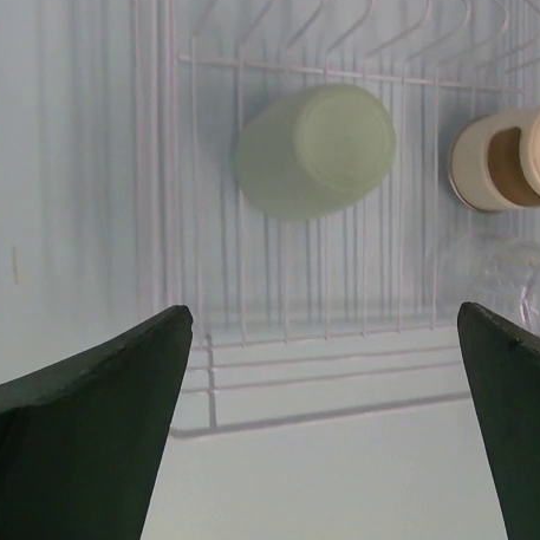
Q1. If someone pokes the right side of the tan-topped cup seen at (520,158) from the camera's perspective, does it slide farther or closer with respect to the green cup seen at (318,150)?
A1. closer

Q2. If the image were rotated 180 degrees, which side of the tan-topped cup seen at (520,158) would the green cup seen at (318,150) be on, right or left?
A2. right

